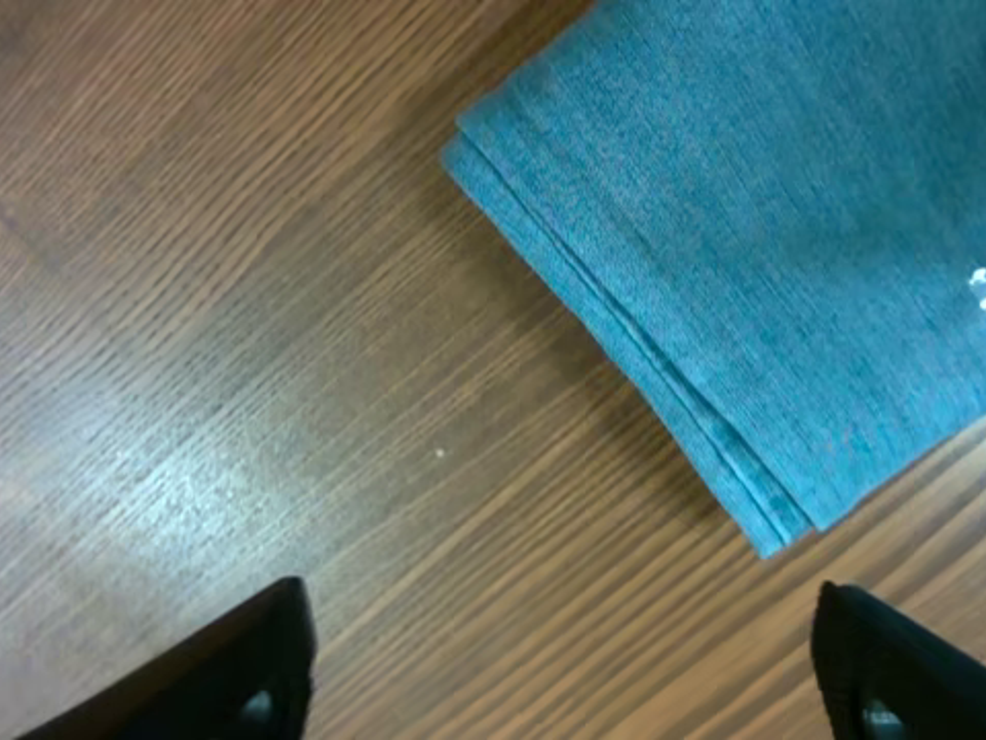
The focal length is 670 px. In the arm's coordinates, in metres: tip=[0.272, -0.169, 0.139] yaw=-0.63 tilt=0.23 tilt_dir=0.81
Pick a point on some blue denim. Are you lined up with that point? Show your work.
Blue denim: at (853, 202)
Going straight down, the gripper lands at: (568, 383)
Offset right in the image ≈ 0.083 m
Offset up in the image ≈ 0.063 m
Image right, in the arm's axes = (cos(yaw), sin(yaw)) = (cos(-0.63), sin(-0.63)) = (0.808, -0.589)
Image up, in the arm's axes = (-sin(yaw), cos(yaw)) = (0.589, 0.808)
Move = offset right × image right + offset up × image up = 0.083 × (0.808, -0.589) + 0.063 × (0.589, 0.808) = (0.104, 0.002) m
Goal = tip + move = (0.272, -0.169) + (0.104, 0.002) = (0.376, -0.167) m
Length of the move = √(0.104² + 0.002²) = 0.104 m
Lined up (within 0.02 m)? 0.104 ≥ 0.02, so no
